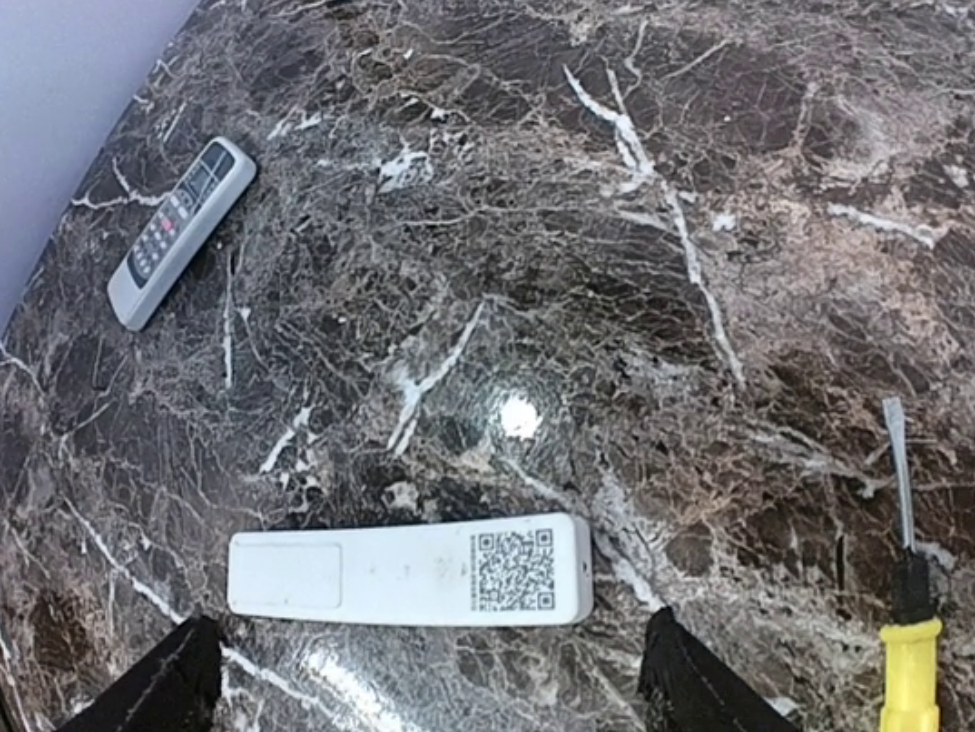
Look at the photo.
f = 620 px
(1) If the hand sits mid-frame, which side of it, right or left, has less room to spare because of the long white remote control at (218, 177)?
Solution: left
(2) If the long white remote control slid straight toward the gripper, which way would it move across this image, right or left?
Solution: right
